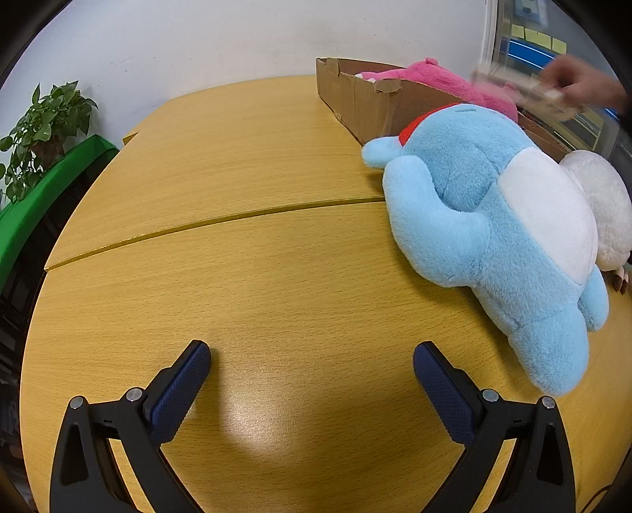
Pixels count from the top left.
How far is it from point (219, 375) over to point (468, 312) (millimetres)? Around 134 mm.
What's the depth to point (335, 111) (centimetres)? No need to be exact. The camera is 29 cm from point (335, 111).
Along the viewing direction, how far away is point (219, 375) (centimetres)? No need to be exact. About 10 cm from the camera.
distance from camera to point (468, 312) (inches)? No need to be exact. 5 in from the camera.
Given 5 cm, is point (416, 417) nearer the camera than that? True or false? False
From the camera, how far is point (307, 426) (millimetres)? It's about 85 mm away.
